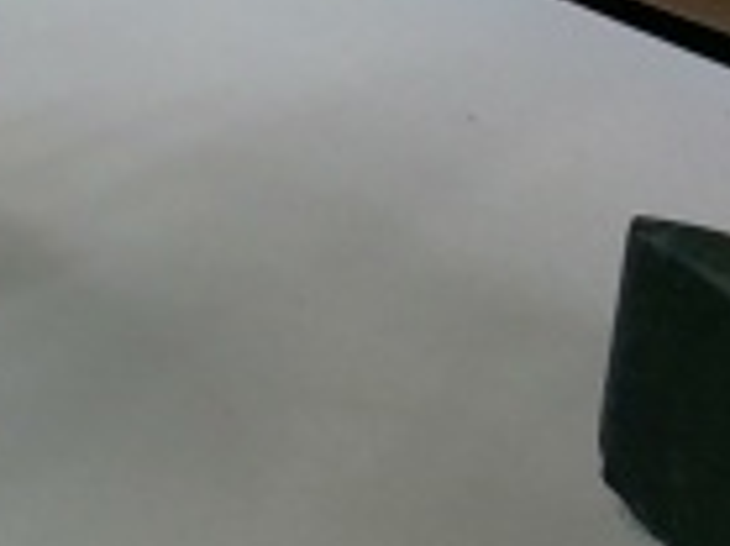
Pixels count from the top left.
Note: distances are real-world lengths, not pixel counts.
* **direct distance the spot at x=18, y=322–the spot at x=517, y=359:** 15 centimetres
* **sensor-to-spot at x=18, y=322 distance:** 31 centimetres
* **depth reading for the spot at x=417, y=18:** 54 centimetres
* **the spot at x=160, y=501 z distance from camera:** 28 centimetres
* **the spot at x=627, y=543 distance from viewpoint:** 31 centimetres
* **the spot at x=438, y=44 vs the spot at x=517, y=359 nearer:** the spot at x=517, y=359
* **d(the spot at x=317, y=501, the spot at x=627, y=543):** 8 centimetres
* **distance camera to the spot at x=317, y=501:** 29 centimetres
